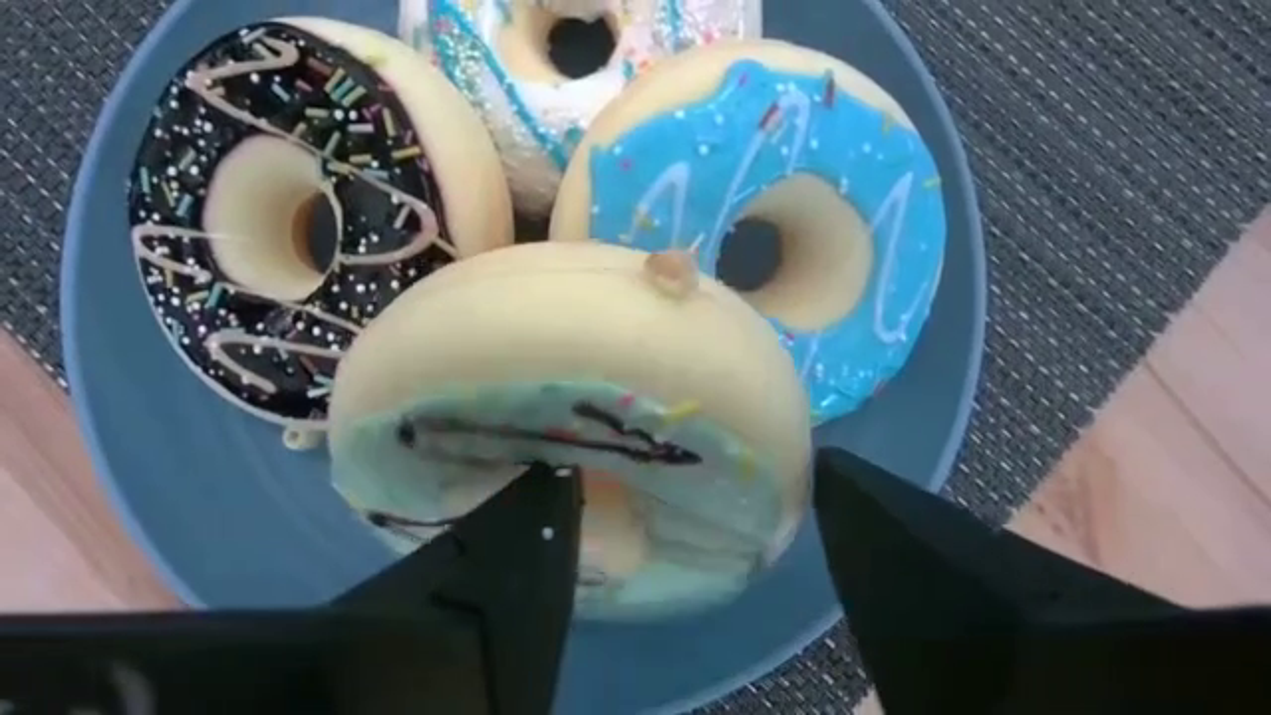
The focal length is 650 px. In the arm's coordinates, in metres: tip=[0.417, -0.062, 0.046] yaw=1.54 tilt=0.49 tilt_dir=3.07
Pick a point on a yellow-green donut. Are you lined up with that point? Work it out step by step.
Yellow-green donut: at (578, 426)
Going straight down, the gripper lands at: (700, 471)
Offset right in the picture ≈ -0.019 m
Offset up in the picture ≈ 0.006 m
Picture right, in the arm's axes = (cos(yaw), sin(yaw)) = (cos(1.54), sin(1.54)) = (0.031, 1.000)
Picture up, in the arm's axes = (-sin(yaw), cos(yaw)) = (-1.000, 0.031)
Move = offset right × picture right + offset up × picture up = -0.019 × (0.031, 1.000) + 0.006 × (-1.000, 0.031) = (-0.007, -0.019) m
Target = tip + move = (0.417, -0.062) + (-0.007, -0.019) = (0.410, -0.081) m
Length of the move = √((-0.007)² + (-0.019)²) = 0.02025 m
Lined up (within 0.02 m)? 0.02025 ≥ 0.02, so no
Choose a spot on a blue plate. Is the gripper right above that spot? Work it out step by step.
Blue plate: at (120, 426)
Going straight down, the gripper lands at: (700, 471)
Offset right in the picture ≈ -0.118 m
Offset up in the picture ≈ 0.007 m
Picture right, in the arm's axes = (cos(yaw), sin(yaw)) = (cos(1.54), sin(1.54)) = (0.031, 1.000)
Picture up, in the arm's axes = (-sin(yaw), cos(yaw)) = (-1.000, 0.031)
Move = offset right × picture right + offset up × picture up = -0.118 × (0.031, 1.000) + 0.007 × (-1.000, 0.031) = (-0.011, -0.118) m
Target = tip + move = (0.417, -0.062) + (-0.011, -0.118) = (0.406, -0.180) m
Length of the move = √((-0.011)² + (-0.118)²) = 0.119 m
Lined up (within 0.02 m)? 0.119 ≥ 0.02, so no
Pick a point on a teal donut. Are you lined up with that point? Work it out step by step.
Teal donut: at (576, 328)
Going straight down, the gripper lands at: (700, 471)
Offset right in the picture ≈ -0.020 m
Offset up in the picture ≈ 0.019 m
Picture right, in the arm's axes = (cos(yaw), sin(yaw)) = (cos(1.54), sin(1.54)) = (0.031, 1.000)
Picture up, in the arm's axes = (-sin(yaw), cos(yaw)) = (-1.000, 0.031)
Move = offset right × picture right + offset up × picture up = -0.020 × (0.031, 1.000) + 0.019 × (-1.000, 0.031) = (-0.020, -0.019) m
Target = tip + move = (0.417, -0.062) + (-0.020, -0.019) = (0.397, -0.081) m
Length of the move = √((-0.020)² + (-0.019)²) = 0.028 m
Lined up (within 0.02 m)? 0.028 ≥ 0.02, so no
